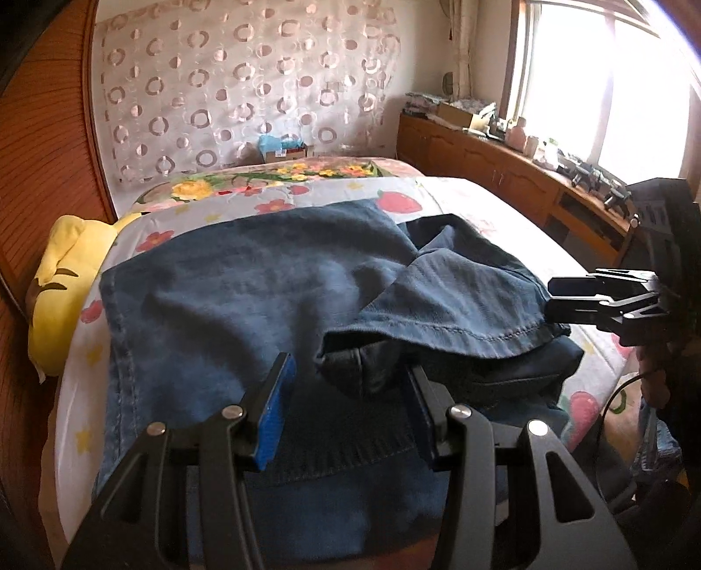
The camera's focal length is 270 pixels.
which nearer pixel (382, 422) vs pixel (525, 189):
pixel (382, 422)
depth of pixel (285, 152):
1.67 meters
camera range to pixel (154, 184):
1.53 meters
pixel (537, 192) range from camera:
1.09 meters
